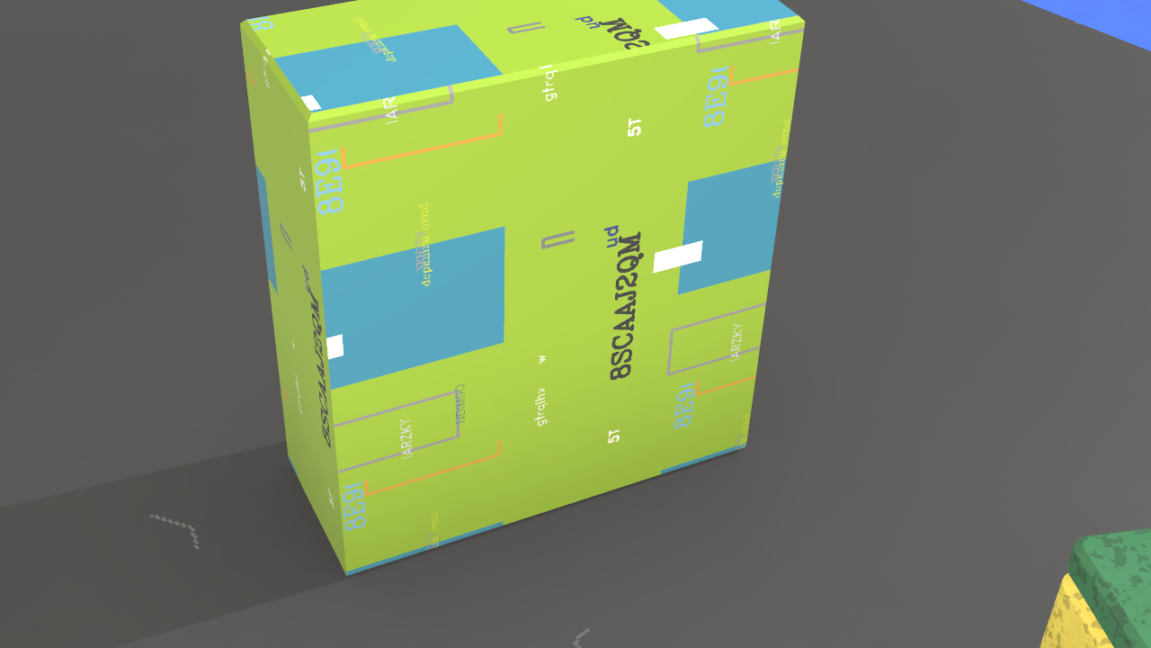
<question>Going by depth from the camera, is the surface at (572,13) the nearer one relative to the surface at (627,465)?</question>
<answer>yep</answer>
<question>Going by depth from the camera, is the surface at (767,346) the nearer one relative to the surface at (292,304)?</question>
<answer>nope</answer>
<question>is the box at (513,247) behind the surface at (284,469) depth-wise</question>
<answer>nope</answer>
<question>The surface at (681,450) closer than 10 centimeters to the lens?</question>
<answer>nope</answer>
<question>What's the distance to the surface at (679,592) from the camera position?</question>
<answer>roughly 24.3 centimeters</answer>
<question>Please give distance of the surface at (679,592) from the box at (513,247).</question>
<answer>roughly 6.5 centimeters</answer>
